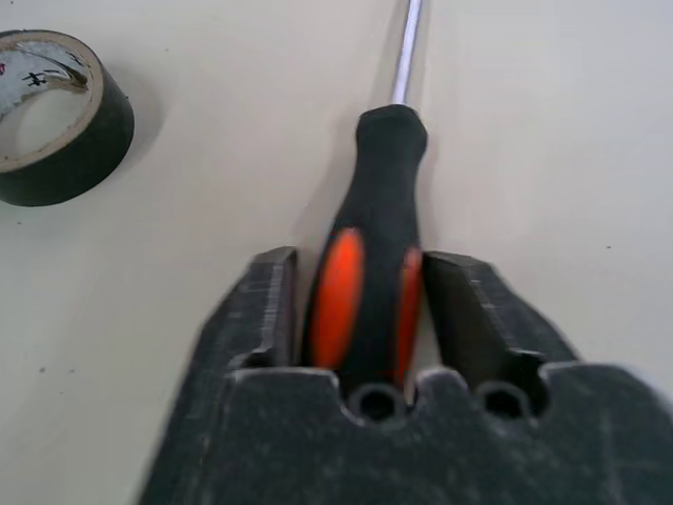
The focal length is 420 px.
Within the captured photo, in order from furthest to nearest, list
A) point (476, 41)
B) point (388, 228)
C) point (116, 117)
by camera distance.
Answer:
point (476, 41) → point (116, 117) → point (388, 228)

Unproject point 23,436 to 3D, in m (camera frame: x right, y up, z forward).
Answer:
(-0.072, -0.044, 0.096)

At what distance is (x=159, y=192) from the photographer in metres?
0.122

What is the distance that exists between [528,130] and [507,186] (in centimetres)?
2.3

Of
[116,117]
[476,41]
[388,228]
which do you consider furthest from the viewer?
[476,41]

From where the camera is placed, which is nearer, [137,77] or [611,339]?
[611,339]

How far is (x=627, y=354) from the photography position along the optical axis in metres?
0.100

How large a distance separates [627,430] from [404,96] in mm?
109

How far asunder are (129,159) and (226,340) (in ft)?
0.284

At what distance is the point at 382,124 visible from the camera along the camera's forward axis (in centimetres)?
11.6

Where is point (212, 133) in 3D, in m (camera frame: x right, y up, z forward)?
(-0.037, 0.036, 0.130)

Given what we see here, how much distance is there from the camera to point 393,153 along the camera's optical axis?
111mm

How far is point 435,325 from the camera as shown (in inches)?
3.96

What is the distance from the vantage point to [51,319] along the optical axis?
0.352ft

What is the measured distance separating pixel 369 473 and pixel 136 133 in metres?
0.121

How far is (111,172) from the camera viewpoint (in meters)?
0.126

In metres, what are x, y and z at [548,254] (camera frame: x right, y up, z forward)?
(0.057, -0.001, 0.110)

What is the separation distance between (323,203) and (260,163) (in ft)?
0.078

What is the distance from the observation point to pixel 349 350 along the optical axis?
0.273 feet

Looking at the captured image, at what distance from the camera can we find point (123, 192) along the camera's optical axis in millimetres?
122

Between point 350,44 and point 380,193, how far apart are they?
0.070 metres

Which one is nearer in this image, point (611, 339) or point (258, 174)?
point (611, 339)

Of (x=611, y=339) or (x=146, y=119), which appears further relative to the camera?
(x=146, y=119)
